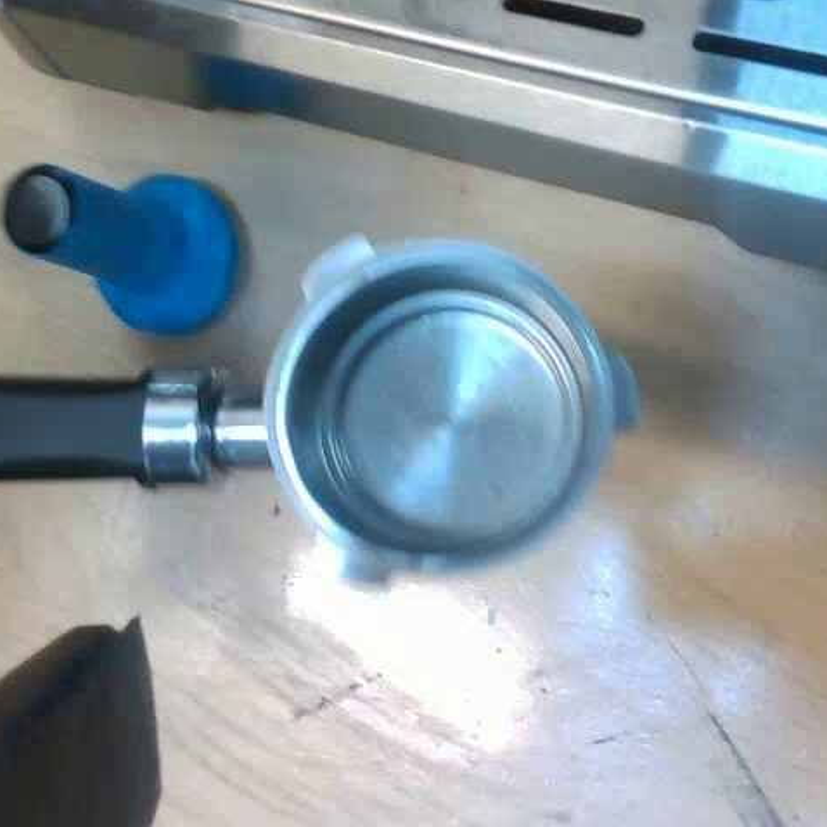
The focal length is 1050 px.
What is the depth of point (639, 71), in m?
0.253
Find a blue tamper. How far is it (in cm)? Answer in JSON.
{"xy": [151, 250], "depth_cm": 31.5}
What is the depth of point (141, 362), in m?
0.353
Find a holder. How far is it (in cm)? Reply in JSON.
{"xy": [436, 403], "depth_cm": 21.6}
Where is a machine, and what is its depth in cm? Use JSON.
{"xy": [661, 120], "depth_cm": 25.3}
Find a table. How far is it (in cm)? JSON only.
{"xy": [765, 516], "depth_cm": 29.9}
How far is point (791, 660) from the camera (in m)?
0.295
